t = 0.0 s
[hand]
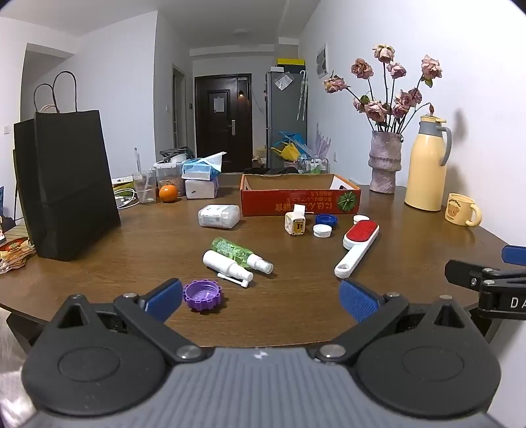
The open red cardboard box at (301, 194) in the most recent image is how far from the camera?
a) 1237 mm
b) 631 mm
b
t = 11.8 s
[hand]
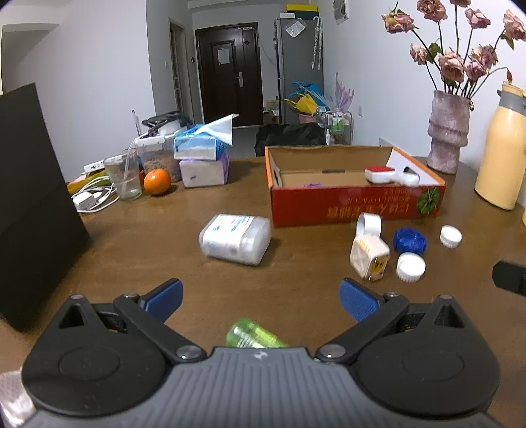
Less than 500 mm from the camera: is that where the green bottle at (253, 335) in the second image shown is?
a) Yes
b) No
a
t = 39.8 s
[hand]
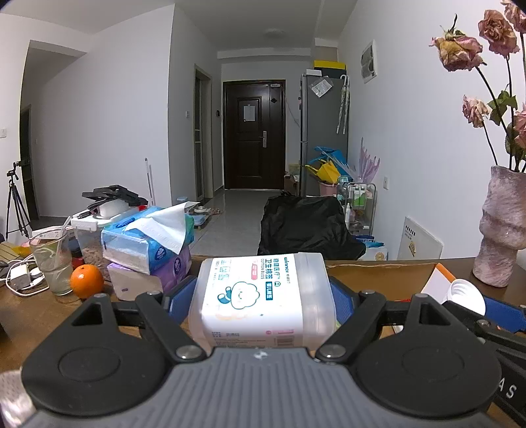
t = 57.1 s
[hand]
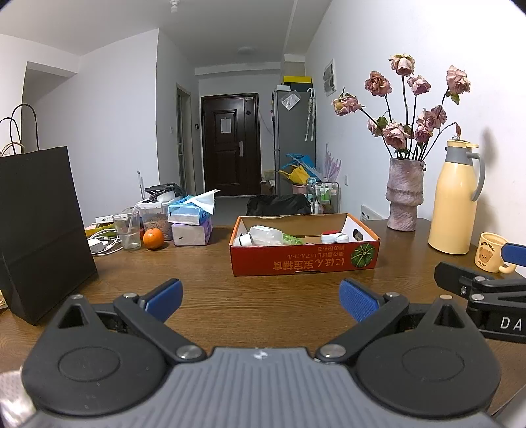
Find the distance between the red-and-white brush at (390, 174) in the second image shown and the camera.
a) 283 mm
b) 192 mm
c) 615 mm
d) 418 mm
d
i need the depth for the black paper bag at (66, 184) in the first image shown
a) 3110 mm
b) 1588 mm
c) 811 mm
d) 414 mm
d
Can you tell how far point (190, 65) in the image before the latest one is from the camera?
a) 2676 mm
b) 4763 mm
a
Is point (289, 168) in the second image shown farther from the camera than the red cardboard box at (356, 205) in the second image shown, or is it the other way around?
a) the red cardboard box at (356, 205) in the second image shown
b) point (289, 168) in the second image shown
b
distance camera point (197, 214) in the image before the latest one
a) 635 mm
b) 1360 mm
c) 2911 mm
c
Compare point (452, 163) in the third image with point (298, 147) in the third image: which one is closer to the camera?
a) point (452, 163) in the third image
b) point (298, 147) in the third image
a
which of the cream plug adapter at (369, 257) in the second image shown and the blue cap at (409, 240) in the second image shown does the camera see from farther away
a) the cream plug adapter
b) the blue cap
b
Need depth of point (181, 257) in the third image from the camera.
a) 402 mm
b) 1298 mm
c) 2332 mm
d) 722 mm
a
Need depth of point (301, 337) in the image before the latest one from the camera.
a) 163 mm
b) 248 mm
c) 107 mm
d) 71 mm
c
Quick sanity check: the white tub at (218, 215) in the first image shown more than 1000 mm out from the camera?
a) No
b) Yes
a
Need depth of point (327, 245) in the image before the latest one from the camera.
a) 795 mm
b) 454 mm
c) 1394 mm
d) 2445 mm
c
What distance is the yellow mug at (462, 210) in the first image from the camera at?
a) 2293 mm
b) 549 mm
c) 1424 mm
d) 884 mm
b
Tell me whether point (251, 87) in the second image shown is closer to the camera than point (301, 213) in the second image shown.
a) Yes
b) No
b
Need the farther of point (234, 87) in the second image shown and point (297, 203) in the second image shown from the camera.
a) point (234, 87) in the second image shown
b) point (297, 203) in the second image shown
a
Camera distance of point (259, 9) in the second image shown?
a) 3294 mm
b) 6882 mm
a
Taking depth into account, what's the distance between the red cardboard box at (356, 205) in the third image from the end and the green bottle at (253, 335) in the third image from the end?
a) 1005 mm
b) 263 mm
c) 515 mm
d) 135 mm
b
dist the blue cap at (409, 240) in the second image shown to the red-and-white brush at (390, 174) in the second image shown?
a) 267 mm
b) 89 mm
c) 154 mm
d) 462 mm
c
